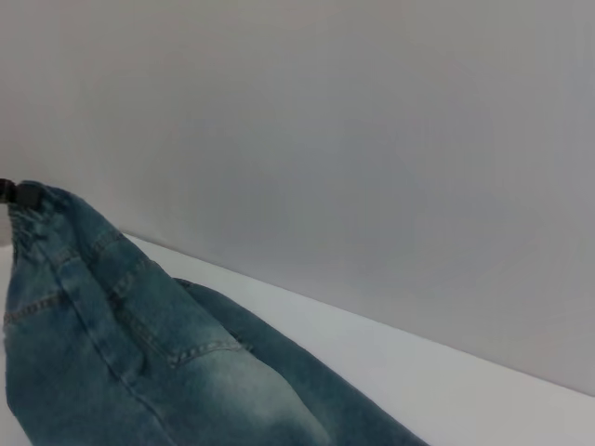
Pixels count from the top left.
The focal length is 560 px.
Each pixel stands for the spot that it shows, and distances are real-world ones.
What's the straight distance from the point at (183, 152) over to the point at (577, 216)? -> 41.0 cm
Quick sanity check: the point at (159, 106) more than 100 cm out from the camera? (Y/N) -> N
Which of the point at (577, 216) and the point at (183, 152) is at the front, depth-wise? -> The point at (577, 216)
what is the distance from camera to the point at (357, 264) minus the distance to the point at (569, 105) -> 17.0 cm
Need the closer of the point at (556, 180) and the point at (356, 117) to the camera. -> The point at (556, 180)
Estimate the distance that separates the point at (356, 117) and the point at (556, 180). -> 16.5 cm
